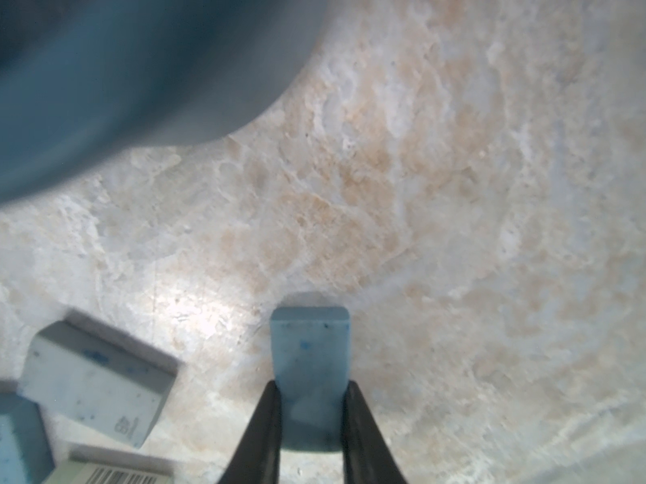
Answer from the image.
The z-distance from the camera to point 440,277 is ninety-one millimetres.
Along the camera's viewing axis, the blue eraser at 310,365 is eighty-four millimetres out.
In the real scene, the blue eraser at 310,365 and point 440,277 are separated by fifty millimetres, point to point.
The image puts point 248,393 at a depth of one hundred millimetres.
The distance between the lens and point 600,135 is eighty-two millimetres.
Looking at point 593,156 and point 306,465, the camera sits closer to point 593,156.
